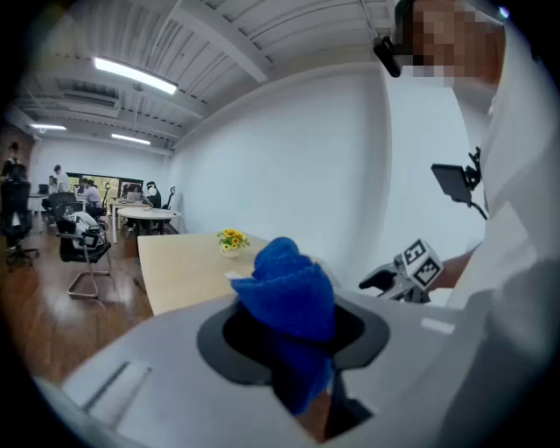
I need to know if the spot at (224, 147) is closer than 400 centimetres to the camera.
Yes.
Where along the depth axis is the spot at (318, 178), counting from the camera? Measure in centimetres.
100.8 centimetres.
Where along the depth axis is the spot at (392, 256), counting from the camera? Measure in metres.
0.551 metres.
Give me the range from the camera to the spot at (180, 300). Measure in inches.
12.7 inches.
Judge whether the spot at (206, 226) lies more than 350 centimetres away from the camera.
No.
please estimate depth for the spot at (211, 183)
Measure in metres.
1.868 metres.
